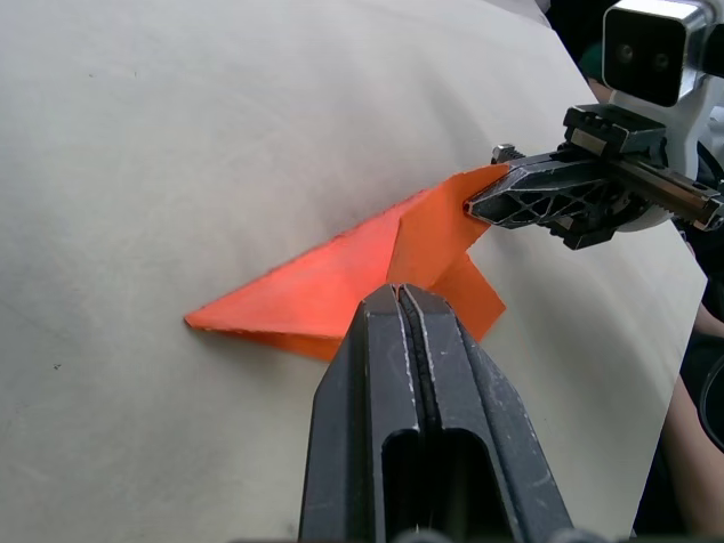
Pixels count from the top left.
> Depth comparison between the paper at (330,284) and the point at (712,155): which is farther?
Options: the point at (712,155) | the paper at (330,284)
the point at (712,155)
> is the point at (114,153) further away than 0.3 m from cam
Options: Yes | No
No
